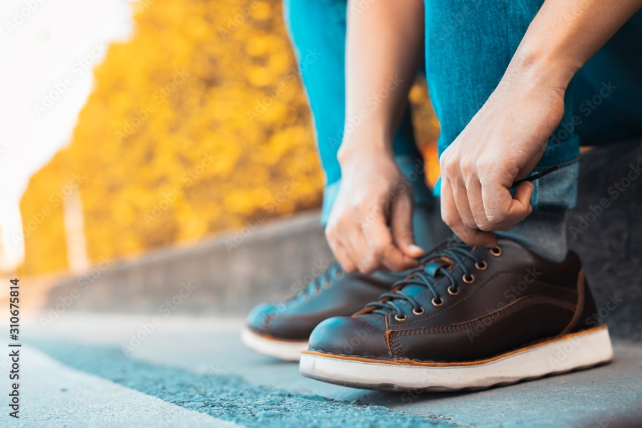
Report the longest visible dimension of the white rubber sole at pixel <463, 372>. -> Approximately 28 centimetres.
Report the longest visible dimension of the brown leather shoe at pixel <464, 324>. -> Approximately 27 centimetres.
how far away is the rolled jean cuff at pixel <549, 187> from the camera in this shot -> Approximately 79 centimetres.
